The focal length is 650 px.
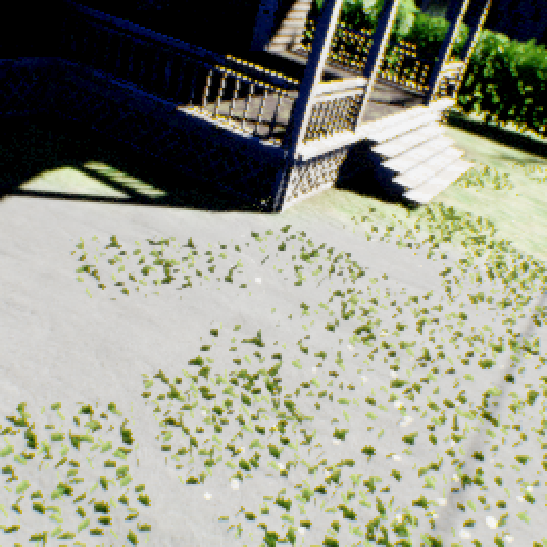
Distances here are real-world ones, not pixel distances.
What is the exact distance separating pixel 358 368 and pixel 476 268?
4.26 m

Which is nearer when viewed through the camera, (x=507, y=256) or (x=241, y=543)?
(x=241, y=543)

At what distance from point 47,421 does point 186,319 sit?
216cm

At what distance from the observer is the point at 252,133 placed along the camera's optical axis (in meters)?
10.2

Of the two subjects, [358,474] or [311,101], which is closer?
[358,474]

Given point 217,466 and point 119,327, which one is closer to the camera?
point 217,466

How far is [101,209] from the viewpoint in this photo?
906 cm

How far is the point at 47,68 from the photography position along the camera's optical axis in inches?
458

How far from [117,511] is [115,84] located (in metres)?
8.09

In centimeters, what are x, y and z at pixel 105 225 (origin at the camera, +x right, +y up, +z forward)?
(-226, 66, 865)

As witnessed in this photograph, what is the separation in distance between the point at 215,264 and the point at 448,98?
12034mm

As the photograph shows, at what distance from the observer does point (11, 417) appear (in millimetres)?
5228

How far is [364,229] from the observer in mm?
10879

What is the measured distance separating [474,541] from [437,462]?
2.91 feet

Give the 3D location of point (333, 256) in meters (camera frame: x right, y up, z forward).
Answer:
(0.88, 0.28, 9.64)

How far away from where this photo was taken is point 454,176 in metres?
14.6

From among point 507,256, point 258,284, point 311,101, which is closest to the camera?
point 258,284

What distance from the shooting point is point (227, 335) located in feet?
23.3

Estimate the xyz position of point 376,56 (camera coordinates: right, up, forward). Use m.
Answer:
(1.80, 3.83, 11.39)

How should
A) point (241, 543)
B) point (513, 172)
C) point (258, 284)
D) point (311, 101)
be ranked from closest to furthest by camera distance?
point (241, 543), point (258, 284), point (311, 101), point (513, 172)

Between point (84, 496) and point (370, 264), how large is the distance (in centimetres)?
594

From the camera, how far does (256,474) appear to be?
5.43m

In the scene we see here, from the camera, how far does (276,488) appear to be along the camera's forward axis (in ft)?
17.6
